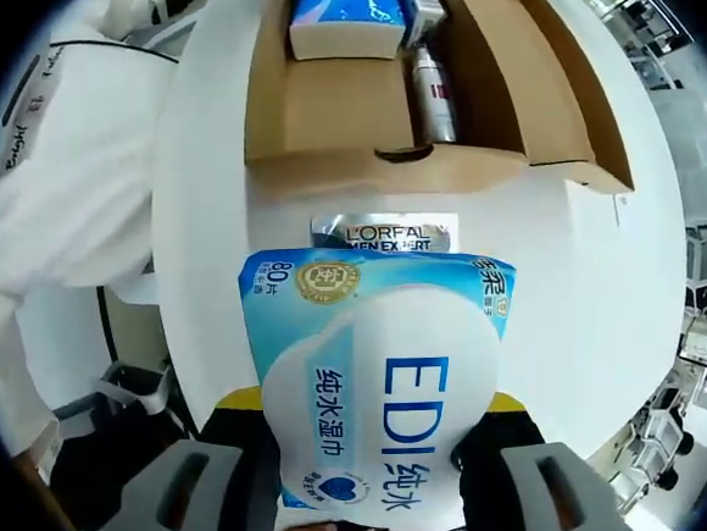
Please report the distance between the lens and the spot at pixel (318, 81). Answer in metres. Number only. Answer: 0.19
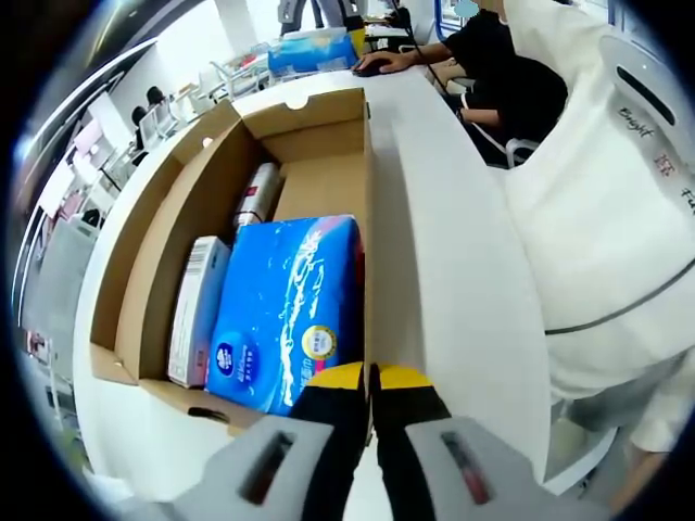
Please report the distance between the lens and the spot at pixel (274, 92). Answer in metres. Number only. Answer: 0.48
